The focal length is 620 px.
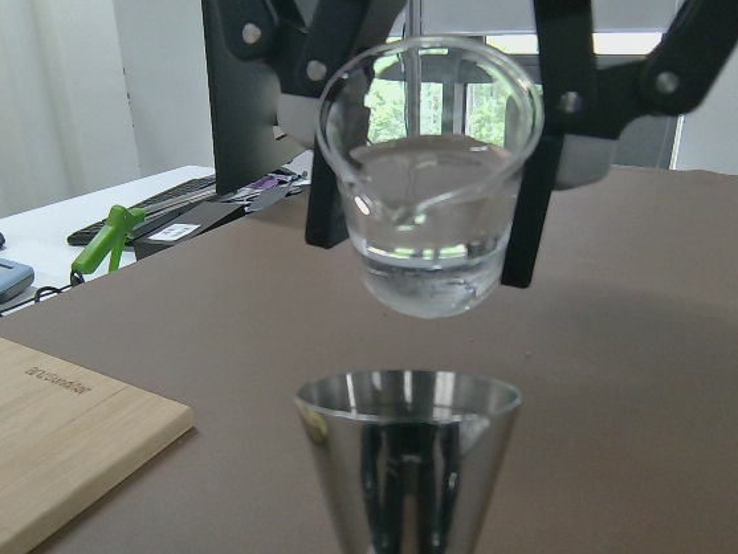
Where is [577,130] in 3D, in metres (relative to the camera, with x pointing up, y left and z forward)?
(0.035, -0.050, 0.150)

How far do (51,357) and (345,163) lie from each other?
451 millimetres

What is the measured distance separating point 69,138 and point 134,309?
2.075m

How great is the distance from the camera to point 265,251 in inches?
31.18

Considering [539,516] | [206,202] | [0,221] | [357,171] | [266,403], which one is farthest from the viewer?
[0,221]

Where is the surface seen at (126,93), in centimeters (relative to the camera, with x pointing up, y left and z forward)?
(66.2, 87.5, 222.5)

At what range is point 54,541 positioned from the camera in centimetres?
34.5

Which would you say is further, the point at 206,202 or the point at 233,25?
the point at 206,202

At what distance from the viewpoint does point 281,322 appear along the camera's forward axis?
602 mm

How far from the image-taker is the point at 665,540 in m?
0.342

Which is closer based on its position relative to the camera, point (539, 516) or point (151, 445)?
point (539, 516)

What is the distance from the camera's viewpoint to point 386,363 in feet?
1.718

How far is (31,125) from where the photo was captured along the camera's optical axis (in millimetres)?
2373

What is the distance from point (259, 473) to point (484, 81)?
325mm

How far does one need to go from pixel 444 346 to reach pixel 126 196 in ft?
3.637

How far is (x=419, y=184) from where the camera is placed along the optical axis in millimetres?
143

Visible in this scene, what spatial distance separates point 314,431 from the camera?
0.121 metres
